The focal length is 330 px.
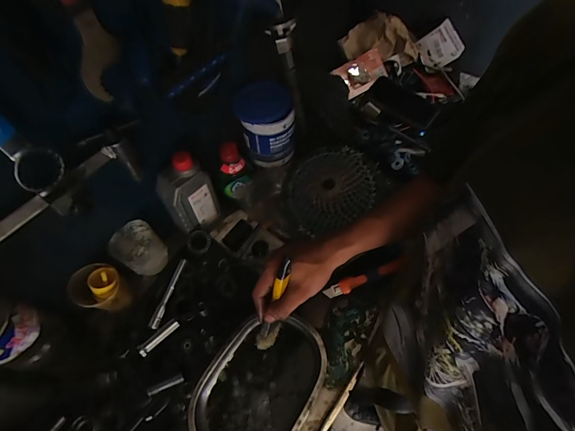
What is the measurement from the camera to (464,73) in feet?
2.474

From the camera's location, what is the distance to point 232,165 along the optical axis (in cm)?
58.5

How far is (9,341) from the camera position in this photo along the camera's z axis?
364 mm

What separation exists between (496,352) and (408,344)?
0.158 meters

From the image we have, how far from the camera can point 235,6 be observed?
0.485 metres

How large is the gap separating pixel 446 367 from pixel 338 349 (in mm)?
242

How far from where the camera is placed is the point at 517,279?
213mm

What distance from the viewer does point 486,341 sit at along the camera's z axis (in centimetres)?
25.8

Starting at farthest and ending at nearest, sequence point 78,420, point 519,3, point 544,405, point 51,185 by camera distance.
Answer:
point 519,3 → point 78,420 → point 51,185 → point 544,405

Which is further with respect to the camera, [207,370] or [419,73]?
[419,73]

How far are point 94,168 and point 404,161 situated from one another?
521mm

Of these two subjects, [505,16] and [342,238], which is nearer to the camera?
[342,238]

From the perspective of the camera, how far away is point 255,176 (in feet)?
2.096

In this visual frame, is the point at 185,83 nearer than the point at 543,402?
No

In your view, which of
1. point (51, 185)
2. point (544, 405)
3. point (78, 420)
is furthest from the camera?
point (78, 420)

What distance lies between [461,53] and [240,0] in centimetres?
54.5

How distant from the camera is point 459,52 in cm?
74.5

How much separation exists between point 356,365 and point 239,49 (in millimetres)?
532

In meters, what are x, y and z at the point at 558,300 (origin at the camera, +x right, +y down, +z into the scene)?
(0.157, 0.049, 0.190)

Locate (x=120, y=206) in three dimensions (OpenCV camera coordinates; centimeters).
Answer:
(-25.9, -1.4, 51.6)

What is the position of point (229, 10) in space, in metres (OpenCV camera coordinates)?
(-0.083, -0.296, 0.478)

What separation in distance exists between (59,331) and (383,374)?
0.450 metres

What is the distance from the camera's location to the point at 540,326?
209mm
